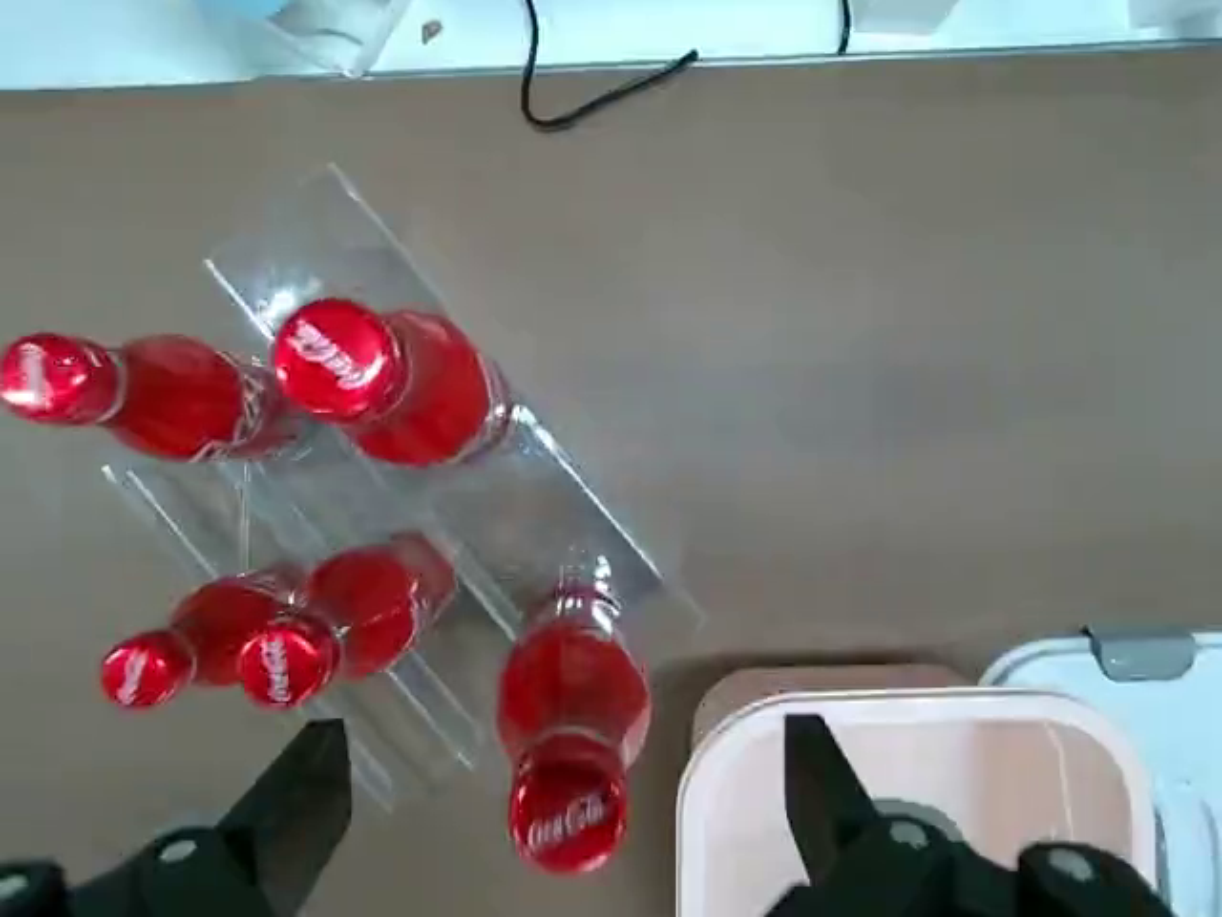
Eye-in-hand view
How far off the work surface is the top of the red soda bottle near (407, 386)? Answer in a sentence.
Its top is 33.0 centimetres up.

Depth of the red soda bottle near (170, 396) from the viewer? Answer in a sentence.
I'd say 27.4 centimetres.

